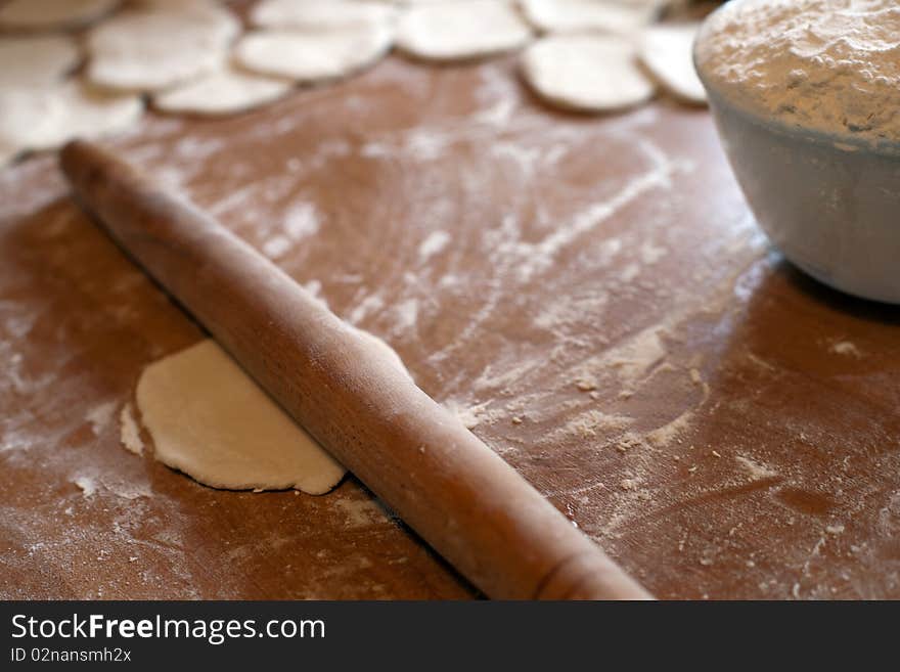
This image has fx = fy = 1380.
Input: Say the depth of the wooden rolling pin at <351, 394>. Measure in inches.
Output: Roughly 20.7 inches.
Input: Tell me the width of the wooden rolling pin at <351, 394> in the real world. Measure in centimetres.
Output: Roughly 4.0 centimetres.
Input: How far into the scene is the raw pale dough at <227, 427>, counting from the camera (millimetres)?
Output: Roughly 573 millimetres.
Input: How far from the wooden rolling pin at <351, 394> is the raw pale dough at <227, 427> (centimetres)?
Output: Roughly 7.4 centimetres.
